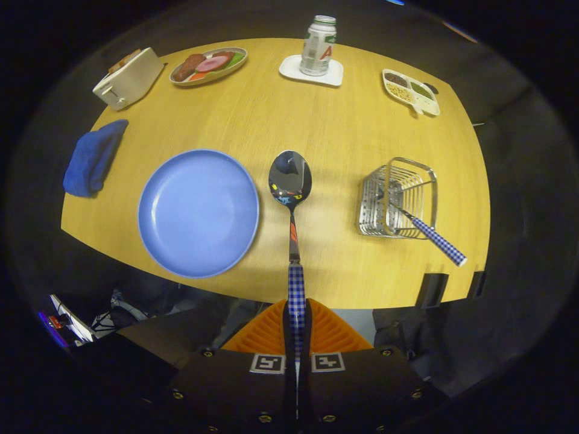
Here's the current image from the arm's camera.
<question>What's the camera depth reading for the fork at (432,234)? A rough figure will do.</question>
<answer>About 15 cm</answer>
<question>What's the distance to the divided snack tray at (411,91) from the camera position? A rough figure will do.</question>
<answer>About 30 cm</answer>
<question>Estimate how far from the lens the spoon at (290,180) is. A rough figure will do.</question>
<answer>About 17 cm</answer>
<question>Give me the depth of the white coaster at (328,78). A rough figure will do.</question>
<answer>About 30 cm</answer>
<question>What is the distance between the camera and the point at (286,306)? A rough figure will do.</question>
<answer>About 12 cm</answer>
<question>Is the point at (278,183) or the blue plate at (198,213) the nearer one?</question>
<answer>The point at (278,183)</answer>
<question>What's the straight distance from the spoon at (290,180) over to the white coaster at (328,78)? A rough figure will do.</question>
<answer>About 33 cm</answer>
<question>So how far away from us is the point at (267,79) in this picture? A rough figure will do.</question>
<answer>About 30 cm</answer>
